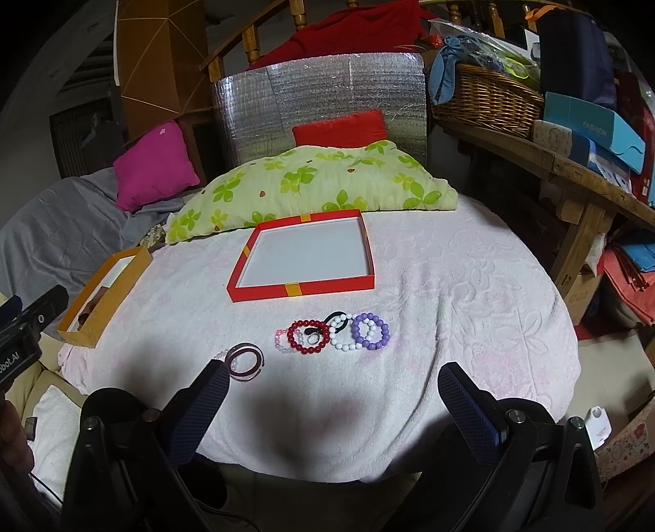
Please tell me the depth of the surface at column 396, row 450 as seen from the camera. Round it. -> 27 cm
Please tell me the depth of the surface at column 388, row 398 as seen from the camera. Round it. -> 29 cm
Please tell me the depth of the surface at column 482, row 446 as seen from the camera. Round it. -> 6 cm
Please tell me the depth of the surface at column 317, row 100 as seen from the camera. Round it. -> 91 cm
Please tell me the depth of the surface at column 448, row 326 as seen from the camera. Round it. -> 35 cm
